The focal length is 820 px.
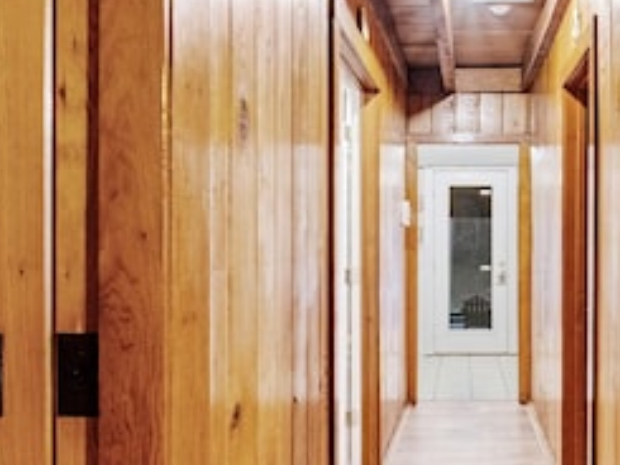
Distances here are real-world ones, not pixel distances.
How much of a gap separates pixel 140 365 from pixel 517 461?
3654 millimetres

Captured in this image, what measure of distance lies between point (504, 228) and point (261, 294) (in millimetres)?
7416

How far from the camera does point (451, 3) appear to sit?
13.9ft

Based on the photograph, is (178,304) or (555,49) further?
(555,49)

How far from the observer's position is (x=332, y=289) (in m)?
2.85

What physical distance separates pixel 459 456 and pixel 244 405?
123 inches

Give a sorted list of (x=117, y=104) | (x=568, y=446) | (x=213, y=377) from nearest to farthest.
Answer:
(x=117, y=104)
(x=213, y=377)
(x=568, y=446)

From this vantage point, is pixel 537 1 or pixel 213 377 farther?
pixel 537 1

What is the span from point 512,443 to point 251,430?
336 centimetres

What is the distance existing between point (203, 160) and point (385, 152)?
3.59m

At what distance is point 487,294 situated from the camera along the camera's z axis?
948 cm

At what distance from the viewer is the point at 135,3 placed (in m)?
1.23

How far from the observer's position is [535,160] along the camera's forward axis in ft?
17.8

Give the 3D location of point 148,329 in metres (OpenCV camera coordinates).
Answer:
(-0.22, 0.14, 1.22)

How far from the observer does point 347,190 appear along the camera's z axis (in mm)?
4400

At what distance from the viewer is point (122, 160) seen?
48.3 inches

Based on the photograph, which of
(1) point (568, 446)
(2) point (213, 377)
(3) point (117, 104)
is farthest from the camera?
(1) point (568, 446)

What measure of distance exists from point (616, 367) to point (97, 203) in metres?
1.86

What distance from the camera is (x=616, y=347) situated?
2527 mm

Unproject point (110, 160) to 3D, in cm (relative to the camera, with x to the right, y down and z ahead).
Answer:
(-27, -10, 123)

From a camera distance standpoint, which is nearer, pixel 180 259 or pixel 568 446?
pixel 180 259

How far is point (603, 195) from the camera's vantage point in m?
2.84

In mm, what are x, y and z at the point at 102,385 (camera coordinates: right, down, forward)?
(-280, 217, 1227)
